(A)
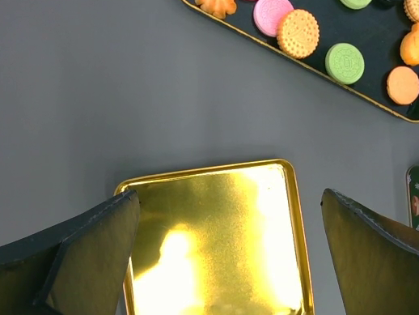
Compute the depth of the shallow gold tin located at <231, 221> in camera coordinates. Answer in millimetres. 310 mm.
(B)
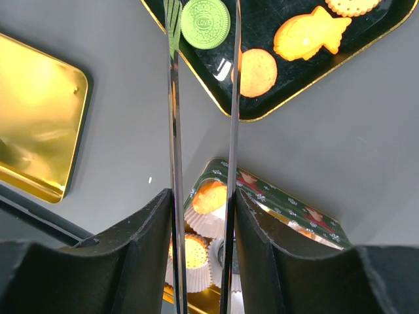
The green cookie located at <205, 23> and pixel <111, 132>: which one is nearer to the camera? The green cookie located at <205, 23>.
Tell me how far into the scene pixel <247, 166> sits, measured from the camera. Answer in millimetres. 281 mm.
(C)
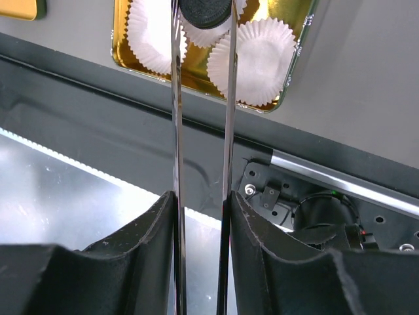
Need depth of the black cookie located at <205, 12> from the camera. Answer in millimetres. 199 mm.
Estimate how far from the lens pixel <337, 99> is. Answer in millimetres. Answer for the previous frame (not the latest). 244 mm.
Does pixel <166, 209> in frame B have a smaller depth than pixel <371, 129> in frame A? Yes.
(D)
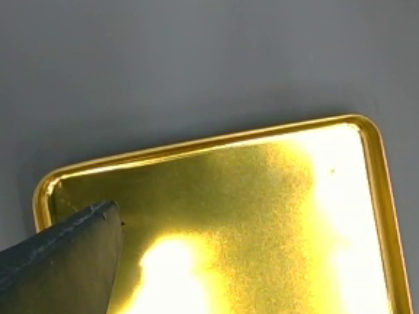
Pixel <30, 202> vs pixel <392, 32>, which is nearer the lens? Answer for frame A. Pixel <30, 202>.
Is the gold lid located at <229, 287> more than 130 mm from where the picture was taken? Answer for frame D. Yes.
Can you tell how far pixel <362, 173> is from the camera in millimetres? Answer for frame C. 277 mm.
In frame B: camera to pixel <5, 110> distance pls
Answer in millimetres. 304 mm.
